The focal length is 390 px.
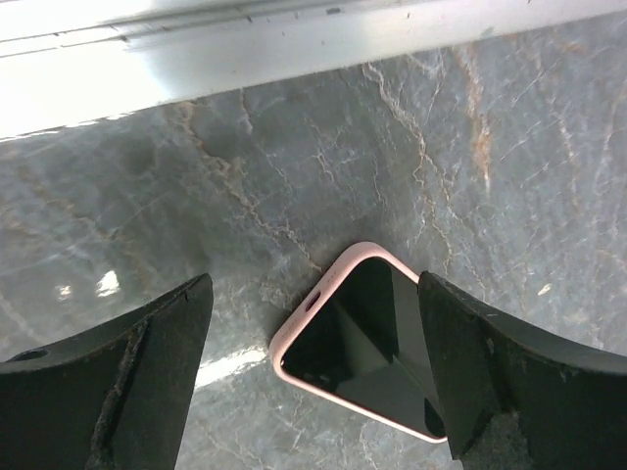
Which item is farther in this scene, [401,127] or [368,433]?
[368,433]

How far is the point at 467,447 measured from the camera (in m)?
0.10

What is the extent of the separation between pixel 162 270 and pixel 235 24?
9.3 centimetres

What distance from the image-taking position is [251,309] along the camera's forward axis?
17.1cm

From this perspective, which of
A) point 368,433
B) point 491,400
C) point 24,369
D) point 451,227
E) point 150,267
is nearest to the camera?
point 24,369

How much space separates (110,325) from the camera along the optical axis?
9.5 centimetres

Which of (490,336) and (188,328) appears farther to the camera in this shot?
(188,328)

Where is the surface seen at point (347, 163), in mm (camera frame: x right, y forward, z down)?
(12, 159, -30)

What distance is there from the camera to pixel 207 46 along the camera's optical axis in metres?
0.13

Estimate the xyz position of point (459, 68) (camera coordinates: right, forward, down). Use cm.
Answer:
(5.9, 16.0, -7.1)

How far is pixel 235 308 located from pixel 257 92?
90 mm

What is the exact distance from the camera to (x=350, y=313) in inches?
6.92

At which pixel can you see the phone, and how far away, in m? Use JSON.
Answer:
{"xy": [367, 338], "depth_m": 0.186}

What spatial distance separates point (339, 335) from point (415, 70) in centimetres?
11.9

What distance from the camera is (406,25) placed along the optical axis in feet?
0.48

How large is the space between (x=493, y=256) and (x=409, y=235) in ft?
0.20

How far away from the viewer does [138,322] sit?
0.10 meters

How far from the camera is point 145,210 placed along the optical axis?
139mm
